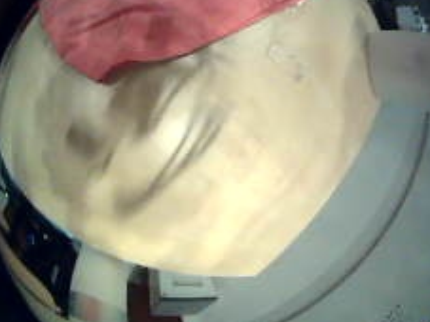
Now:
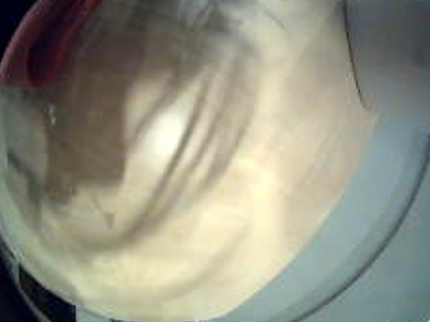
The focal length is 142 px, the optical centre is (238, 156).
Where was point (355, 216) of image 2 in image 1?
[360, 203]
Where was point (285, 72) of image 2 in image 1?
[348, 59]
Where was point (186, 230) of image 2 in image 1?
[317, 101]
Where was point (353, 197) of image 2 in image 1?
[358, 188]
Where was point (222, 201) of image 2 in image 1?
[329, 94]
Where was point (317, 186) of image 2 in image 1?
[353, 120]
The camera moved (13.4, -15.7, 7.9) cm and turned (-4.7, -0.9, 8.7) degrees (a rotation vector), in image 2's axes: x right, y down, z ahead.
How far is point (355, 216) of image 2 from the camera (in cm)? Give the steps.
Match in image 1: (360, 203)
Lens distortion: too large to triangulate
Depth ~ 45.1 cm
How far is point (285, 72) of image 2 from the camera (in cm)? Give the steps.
Match in image 1: (348, 59)
Lens distortion: too large to triangulate
Depth ~ 7.5 cm
